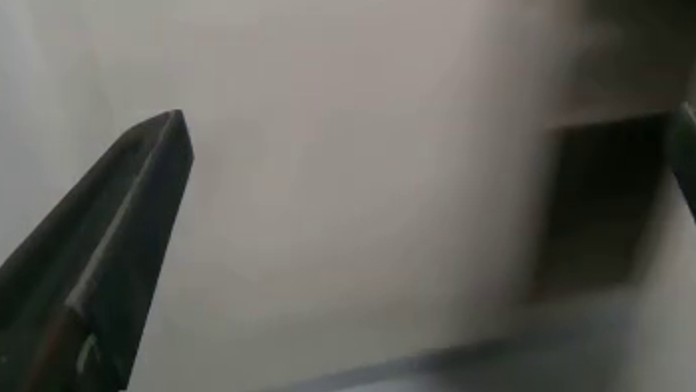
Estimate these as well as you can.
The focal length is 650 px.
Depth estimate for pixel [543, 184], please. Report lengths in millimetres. Around 656mm
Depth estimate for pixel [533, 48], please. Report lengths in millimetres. Around 539mm
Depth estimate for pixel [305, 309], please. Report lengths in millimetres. Around 690mm
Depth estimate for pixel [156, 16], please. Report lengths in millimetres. Around 441mm
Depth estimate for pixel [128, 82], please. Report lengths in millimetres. Around 467mm
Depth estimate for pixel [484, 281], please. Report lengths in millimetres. Around 737mm
